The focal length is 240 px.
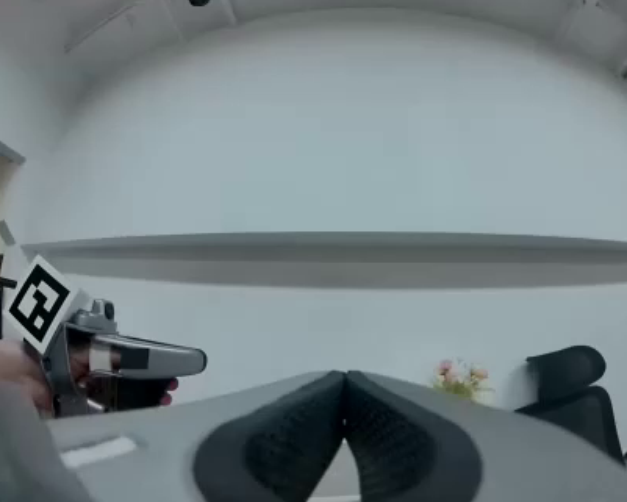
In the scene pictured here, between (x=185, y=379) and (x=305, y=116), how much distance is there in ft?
3.895

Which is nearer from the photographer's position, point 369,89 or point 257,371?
point 257,371

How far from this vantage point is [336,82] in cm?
96.1

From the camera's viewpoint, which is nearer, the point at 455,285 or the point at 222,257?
the point at 455,285

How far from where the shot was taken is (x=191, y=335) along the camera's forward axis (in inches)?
35.80

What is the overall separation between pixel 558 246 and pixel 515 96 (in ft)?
2.592

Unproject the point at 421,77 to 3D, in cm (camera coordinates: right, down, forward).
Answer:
(49.0, -84.3, 91.0)

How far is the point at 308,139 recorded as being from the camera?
0.879 metres

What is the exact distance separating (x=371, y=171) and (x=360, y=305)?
490mm

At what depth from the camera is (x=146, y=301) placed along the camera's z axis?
0.996 meters

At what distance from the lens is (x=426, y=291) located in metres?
0.811

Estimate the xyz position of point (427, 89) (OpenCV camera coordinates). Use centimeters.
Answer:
(49.9, -74.7, 88.0)

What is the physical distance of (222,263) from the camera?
3.228 ft

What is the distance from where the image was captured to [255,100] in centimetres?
100.1

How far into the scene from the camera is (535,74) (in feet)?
2.767

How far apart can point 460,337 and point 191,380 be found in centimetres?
106.4

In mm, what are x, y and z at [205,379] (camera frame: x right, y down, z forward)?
(-438, 500, 844)

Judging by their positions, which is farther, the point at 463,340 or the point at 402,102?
the point at 402,102

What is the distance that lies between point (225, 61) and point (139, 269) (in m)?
1.240

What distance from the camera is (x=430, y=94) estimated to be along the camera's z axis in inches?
34.18

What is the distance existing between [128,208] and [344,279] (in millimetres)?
1013
